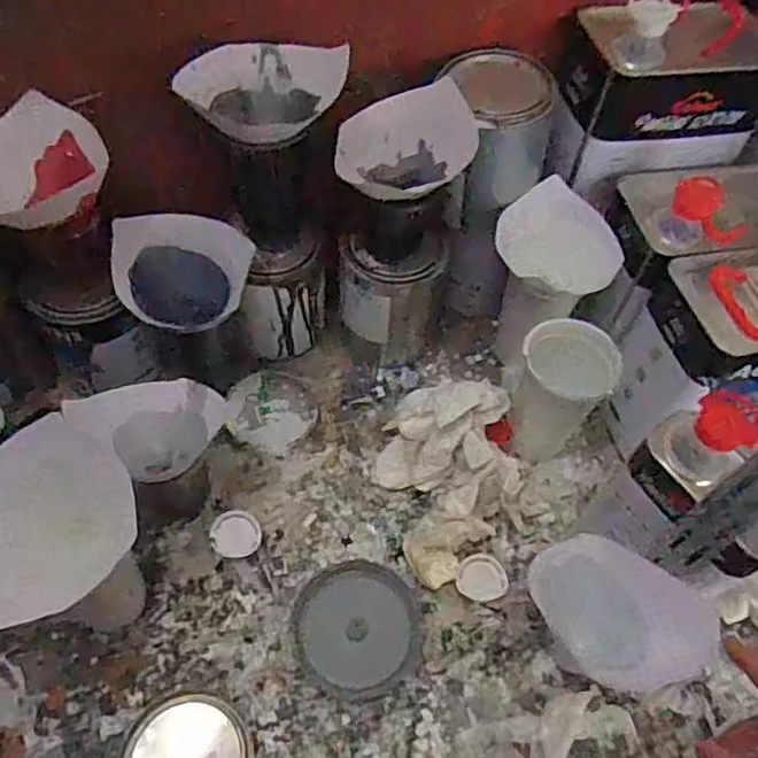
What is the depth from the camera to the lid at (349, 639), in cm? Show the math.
Edge pixels: (356, 559), (356, 701)
Real size across the line of sight ≈ 11.8 cm
Apparent size = 701 − 559 = 142 px
Focal length ≈ 690 px
Distance = focal length × real size ÷ apparent size = 690 × 11.8 ÷ 142 = 57.3 cm
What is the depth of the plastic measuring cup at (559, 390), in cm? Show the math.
Edge pixels: (551, 318), (551, 457)
Real size across the line of sight ≈ 13.0 cm
Apparent size = 457 − 318 = 139 px
Distance = focal length × real size ÷ apparent size = 690 × 13.0 ÷ 139 = 64.5 cm
